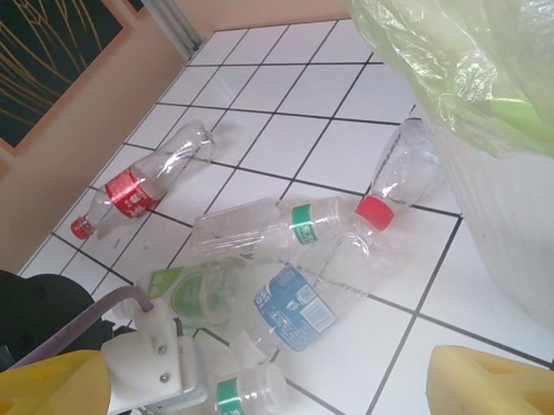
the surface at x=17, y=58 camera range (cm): 70.7
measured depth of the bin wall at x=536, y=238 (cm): 22.2
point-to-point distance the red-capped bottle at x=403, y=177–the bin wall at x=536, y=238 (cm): 23.6
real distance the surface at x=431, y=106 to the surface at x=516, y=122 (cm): 2.6
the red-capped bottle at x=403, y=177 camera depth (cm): 45.3
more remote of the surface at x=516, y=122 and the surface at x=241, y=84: surface at x=241, y=84
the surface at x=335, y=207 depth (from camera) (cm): 41.5
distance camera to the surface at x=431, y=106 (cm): 14.2
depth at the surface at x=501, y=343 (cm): 32.7
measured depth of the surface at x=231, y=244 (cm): 44.3
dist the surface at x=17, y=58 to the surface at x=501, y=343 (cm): 78.7
